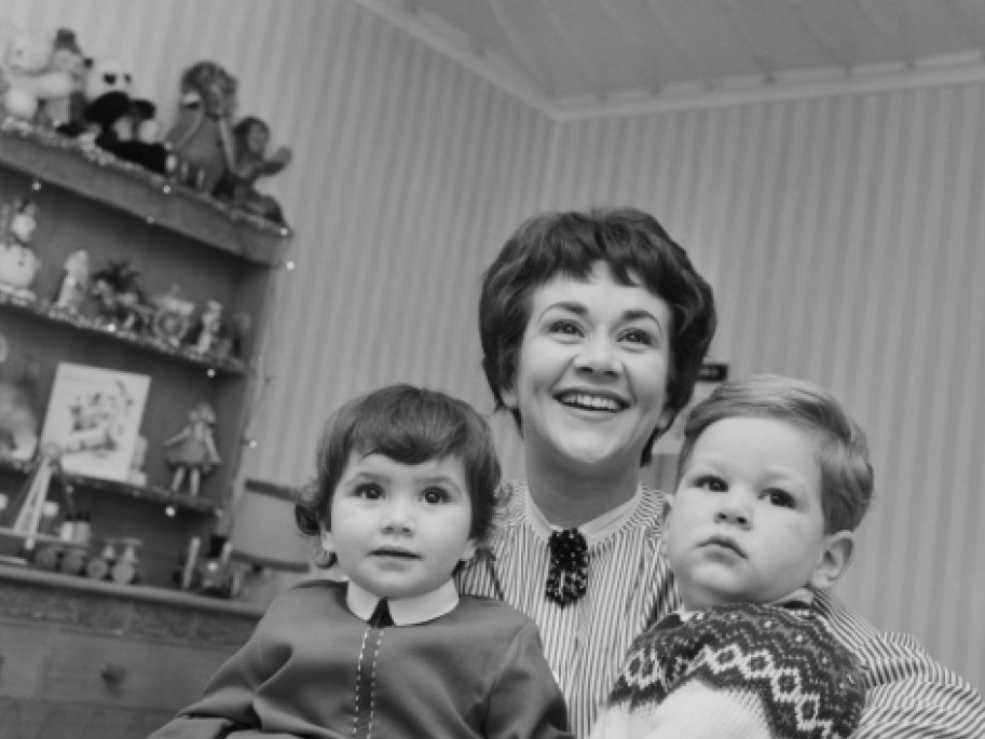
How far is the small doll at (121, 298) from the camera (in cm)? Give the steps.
Opposite edges: (121, 261), (122, 330)
Physical size: about 22.7 cm
Apparent size = sqrt((122 - 121)^2 + (330 - 261)^2) = 69 px
Focal length: about 1400 px
Depth = focal length * physical size / apparent size = 1400 * 22.7 / 69 = 460.6 cm
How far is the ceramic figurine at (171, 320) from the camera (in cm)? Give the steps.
Opposite edges: (174, 287), (174, 346)
Physical size: about 20.2 cm
Apparent size = 346 - 287 = 59 px
Depth = focal length * physical size / apparent size = 1400 * 20.2 / 59 = 479.3 cm
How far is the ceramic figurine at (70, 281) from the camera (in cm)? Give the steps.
Opposite edges: (81, 249), (65, 312)
Physical size: about 20.9 cm
Apparent size = sqrt((81 - 65)^2 + (312 - 249)^2) = 65 px
Depth = focal length * physical size / apparent size = 1400 * 20.9 / 65 = 450.2 cm
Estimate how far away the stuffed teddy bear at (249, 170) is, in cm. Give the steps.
Opposite edges: (262, 118), (237, 208)
Physical size: about 34.2 cm
Apparent size = sqrt((262 - 237)^2 + (208 - 118)^2) = 93 px
Depth = focal length * physical size / apparent size = 1400 * 34.2 / 93 = 514.8 cm
